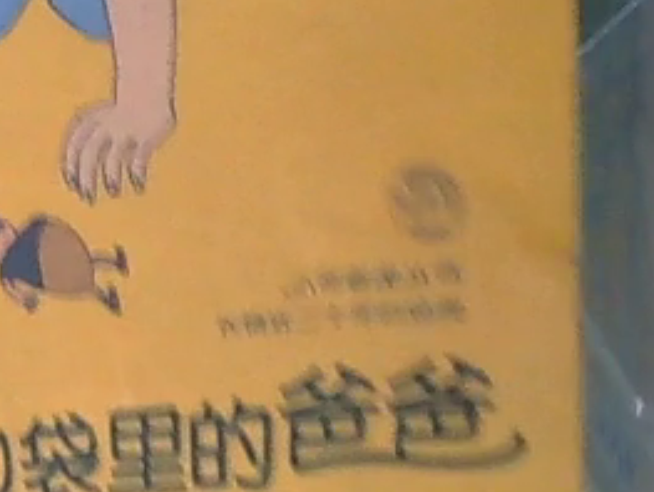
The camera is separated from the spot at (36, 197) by 13 cm.
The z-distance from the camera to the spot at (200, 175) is 12 cm.
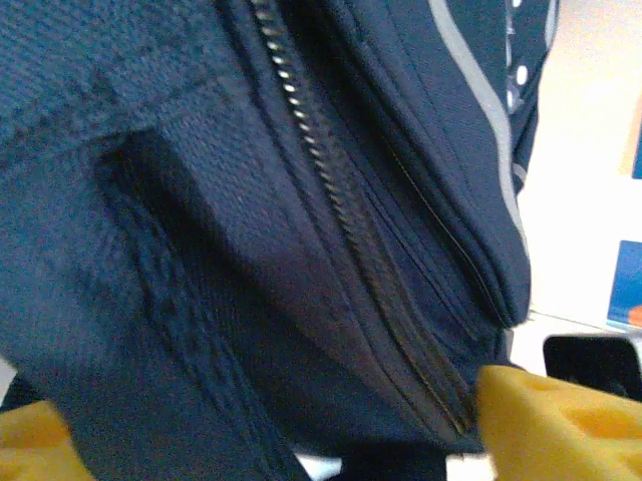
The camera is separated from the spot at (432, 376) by 8 cm.
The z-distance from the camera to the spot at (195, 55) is 5 cm.
